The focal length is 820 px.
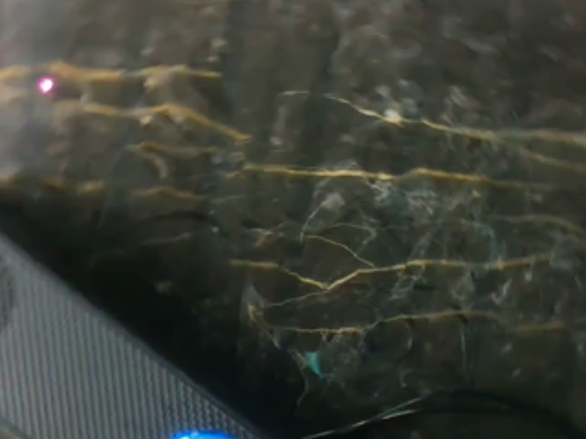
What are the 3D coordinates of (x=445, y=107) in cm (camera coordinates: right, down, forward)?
(6.1, -4.5, 33.1)

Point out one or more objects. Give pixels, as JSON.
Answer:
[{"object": "thin black cable", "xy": [460, 394]}]

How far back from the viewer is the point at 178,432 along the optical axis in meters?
0.284

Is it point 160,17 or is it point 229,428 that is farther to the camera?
point 160,17

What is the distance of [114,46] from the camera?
1.117 ft

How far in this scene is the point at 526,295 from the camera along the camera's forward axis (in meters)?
0.334

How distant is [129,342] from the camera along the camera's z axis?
0.943 feet

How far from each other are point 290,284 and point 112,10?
133mm

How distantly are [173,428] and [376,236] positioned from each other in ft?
0.372

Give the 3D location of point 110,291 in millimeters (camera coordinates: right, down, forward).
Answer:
(-77, 31, 349)

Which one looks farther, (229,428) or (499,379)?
(499,379)

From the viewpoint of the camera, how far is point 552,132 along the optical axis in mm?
328

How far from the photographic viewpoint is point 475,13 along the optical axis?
0.327 metres

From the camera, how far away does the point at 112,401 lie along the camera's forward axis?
289 millimetres

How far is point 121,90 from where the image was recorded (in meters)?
0.342

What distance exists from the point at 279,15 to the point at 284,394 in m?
0.156

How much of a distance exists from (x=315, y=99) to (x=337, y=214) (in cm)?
4.7
